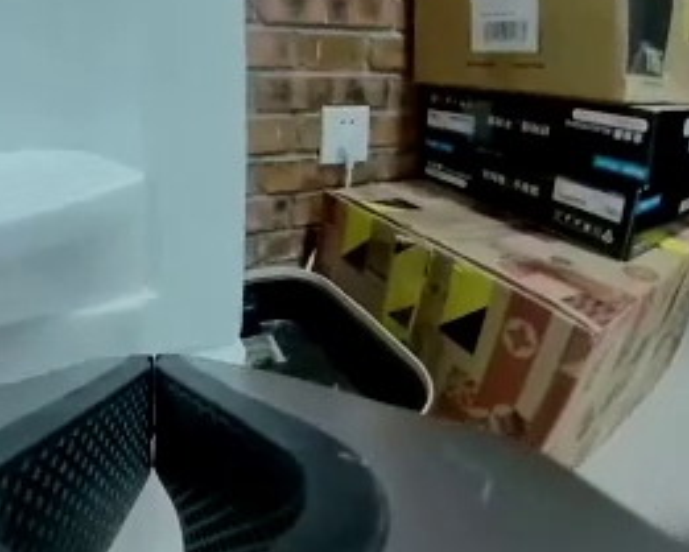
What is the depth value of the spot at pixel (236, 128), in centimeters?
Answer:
roughly 9.4 cm
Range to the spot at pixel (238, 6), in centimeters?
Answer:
roughly 7.9 cm
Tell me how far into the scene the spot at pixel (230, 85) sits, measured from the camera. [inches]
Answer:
roughly 3.4 in
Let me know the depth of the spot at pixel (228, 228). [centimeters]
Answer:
roughly 10.6 cm
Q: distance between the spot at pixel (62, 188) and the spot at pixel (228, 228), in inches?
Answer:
roughly 1.8 in
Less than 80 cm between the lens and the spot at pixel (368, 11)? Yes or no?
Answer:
yes
